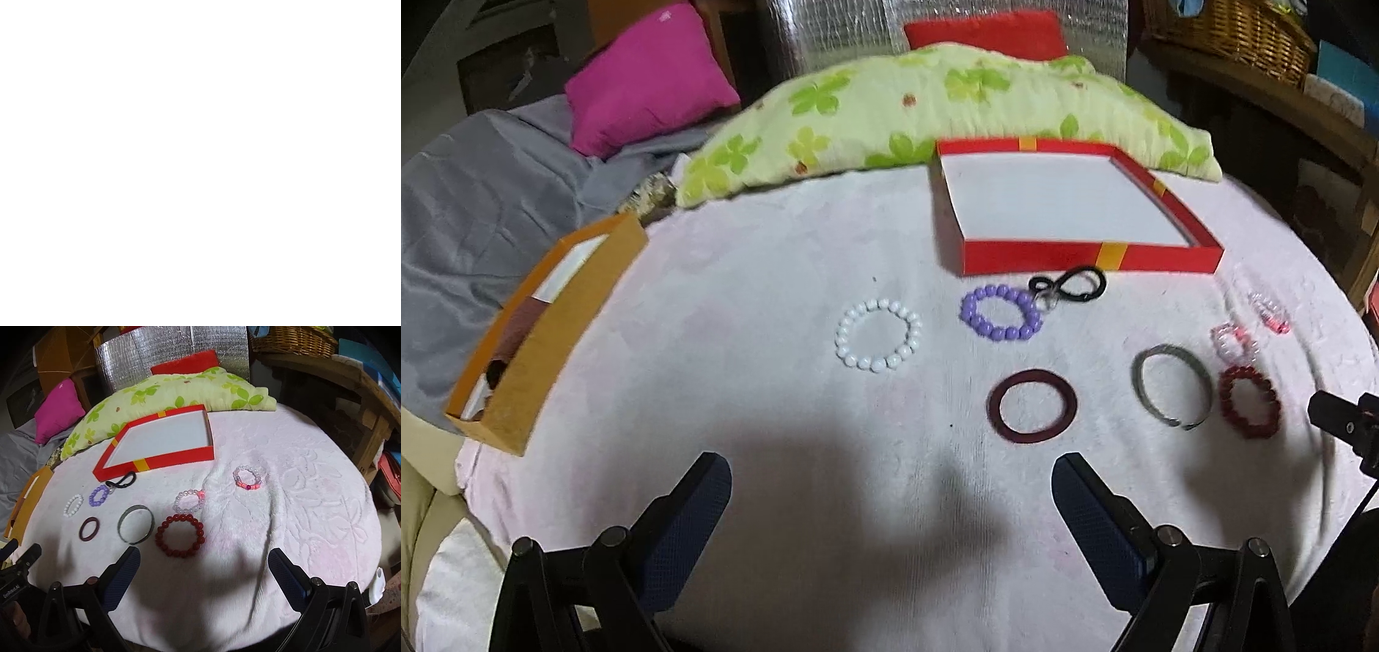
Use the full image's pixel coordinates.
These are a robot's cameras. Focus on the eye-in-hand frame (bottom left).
- How far is the surface at 192,414 located from the surface at 83,531?
A. 12.8 cm B. 23.4 cm C. 42.9 cm D. 78.4 cm
- C
- How far is the surface at 86,570 located from the shallow red box near 175,457?
A. 189.3 cm B. 96.4 cm C. 49.1 cm D. 25.0 cm
- D
- How far is the surface at 85,418 located from the surface at 288,447?
A. 45.2 cm B. 78.3 cm
- B
- How far is the surface at 177,395 located from the surface at 232,415?
A. 8.5 cm B. 18.4 cm C. 40.0 cm D. 3.9 cm
- B
- I'd like to know how much farther the surface at 192,414 is than the surface at 83,531 from where the camera is.
A. 2.8 cm B. 10.5 cm C. 20.5 cm D. 5.4 cm
- C
- How much more distant from the viewpoint is the surface at 232,415 than the surface at 86,570?
A. 35.5 cm B. 24.0 cm C. 52.5 cm
- B
